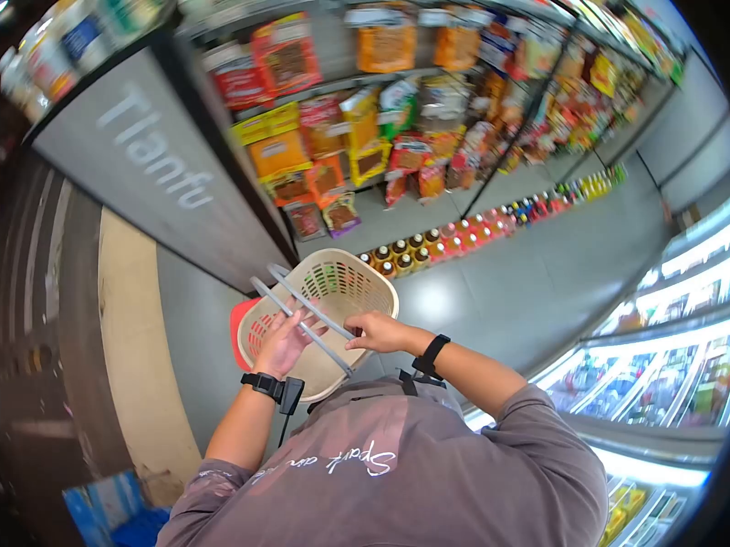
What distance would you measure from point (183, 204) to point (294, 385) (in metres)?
0.498

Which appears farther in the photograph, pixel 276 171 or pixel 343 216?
pixel 343 216

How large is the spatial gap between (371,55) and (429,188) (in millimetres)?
924

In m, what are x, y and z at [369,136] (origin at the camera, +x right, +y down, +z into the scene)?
(0.025, -0.499, 0.934)

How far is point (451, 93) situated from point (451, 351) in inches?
34.43

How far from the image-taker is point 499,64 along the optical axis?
2.361 feet

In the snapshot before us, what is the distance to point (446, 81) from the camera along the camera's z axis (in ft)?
2.577

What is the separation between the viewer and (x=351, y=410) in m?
0.379

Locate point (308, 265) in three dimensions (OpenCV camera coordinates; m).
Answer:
(-0.162, -0.022, 0.789)

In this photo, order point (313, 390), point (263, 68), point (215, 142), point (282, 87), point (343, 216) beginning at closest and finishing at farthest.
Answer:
point (215, 142) < point (263, 68) < point (282, 87) < point (313, 390) < point (343, 216)

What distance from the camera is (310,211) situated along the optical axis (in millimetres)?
1262

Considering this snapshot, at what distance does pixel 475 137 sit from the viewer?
1172mm

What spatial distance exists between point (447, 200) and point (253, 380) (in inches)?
54.53

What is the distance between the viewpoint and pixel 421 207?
4.643 feet

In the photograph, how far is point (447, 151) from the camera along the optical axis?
1.297 m

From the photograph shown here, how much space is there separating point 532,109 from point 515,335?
203.6 cm

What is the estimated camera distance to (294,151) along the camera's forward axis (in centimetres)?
88.9

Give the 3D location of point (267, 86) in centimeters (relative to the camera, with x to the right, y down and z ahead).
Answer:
(-23.7, -48.4, 56.9)

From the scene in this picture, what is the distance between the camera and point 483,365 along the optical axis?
403 millimetres

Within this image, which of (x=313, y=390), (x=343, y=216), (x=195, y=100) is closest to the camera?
(x=195, y=100)

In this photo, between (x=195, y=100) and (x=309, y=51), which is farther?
(x=309, y=51)

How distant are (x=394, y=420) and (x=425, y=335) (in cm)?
17.1

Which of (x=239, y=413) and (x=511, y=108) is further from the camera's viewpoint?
(x=511, y=108)
